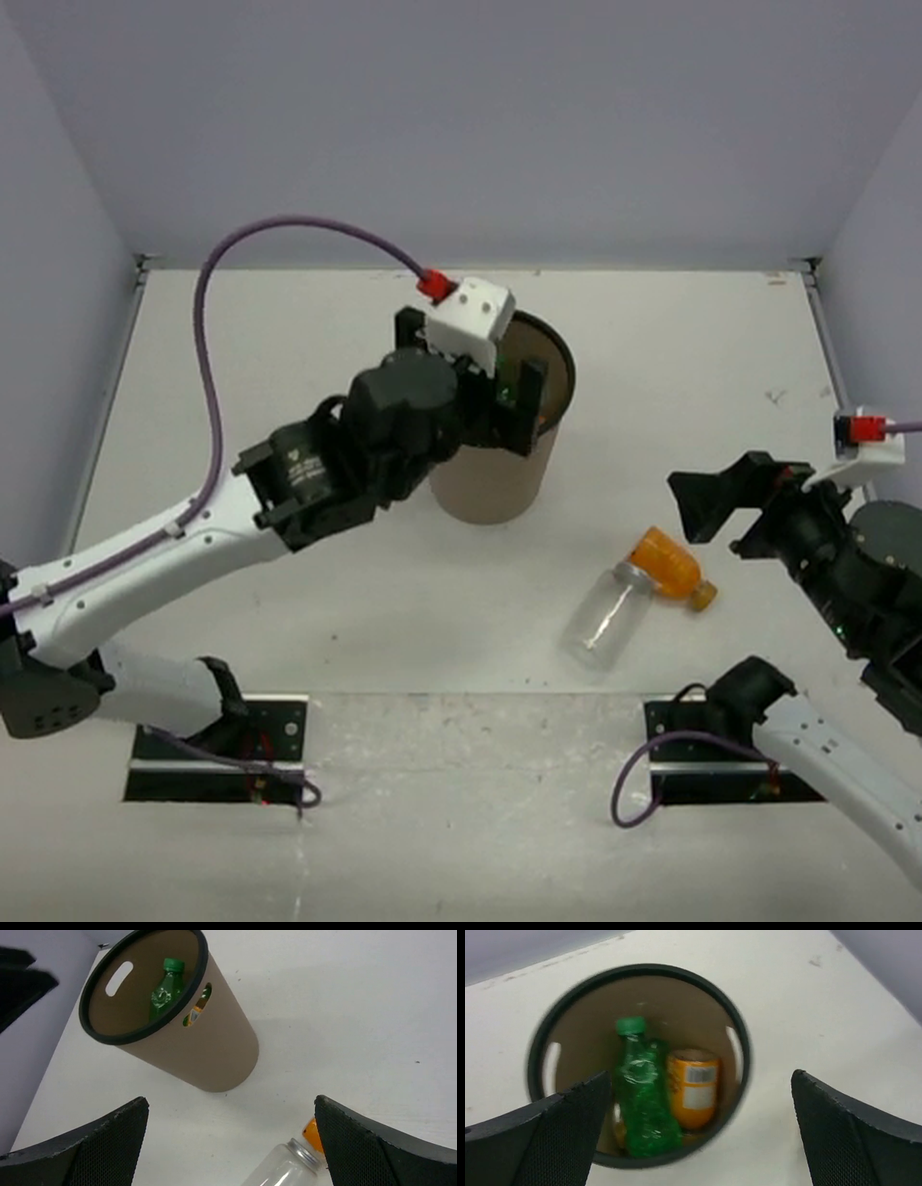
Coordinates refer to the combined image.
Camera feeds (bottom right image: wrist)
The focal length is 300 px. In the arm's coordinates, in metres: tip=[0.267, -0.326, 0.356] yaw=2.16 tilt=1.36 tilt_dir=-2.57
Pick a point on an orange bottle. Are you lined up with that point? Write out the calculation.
Orange bottle: pixel (693, 1089)
Spot straight below the gripper: (686, 1172)
Gap right in the picture ~ 0.001 m
Gap up in the picture ~ 0.067 m
Picture right, in the arm's axes = (cos(yaw), sin(yaw)) = (cos(2.16), sin(2.16)) = (-0.556, 0.831)
Picture up, in the arm's axes = (-sin(yaw), cos(yaw)) = (-0.831, -0.556)
Move = gap right * picture right + gap up * picture up = 0.001 * (-0.556, 0.831) + 0.067 * (-0.831, -0.556) = (-0.056, -0.036) m
Target = tip + move = (0.267, -0.326) + (-0.056, -0.036) = (0.211, -0.362) m
Length of the move = sqrt((-0.056)**2 + (-0.036)**2) = 0.067 m
Lined up (within 0.02 m)? 0.067 >= 0.02, so no
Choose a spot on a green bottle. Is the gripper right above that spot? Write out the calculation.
Green bottle: pixel (645, 1101)
Spot straight below the gripper: (686, 1172)
Gap right in the picture ~ -0.048 m
Gap up in the picture ~ 0.048 m
Picture right, in the arm's axes = (cos(yaw), sin(yaw)) = (cos(2.16), sin(2.16)) = (-0.556, 0.831)
Picture up, in the arm's axes = (-sin(yaw), cos(yaw)) = (-0.831, -0.556)
Move = gap right * picture right + gap up * picture up = -0.048 * (-0.556, 0.831) + 0.048 * (-0.831, -0.556) = (-0.013, -0.067) m
Target = tip + move = (0.267, -0.326) + (-0.013, -0.067) = (0.254, -0.393) m
Length of the move = sqrt((-0.013)**2 + (-0.067)**2) = 0.068 m
Lined up (within 0.02 m)? 0.068 >= 0.02, so no
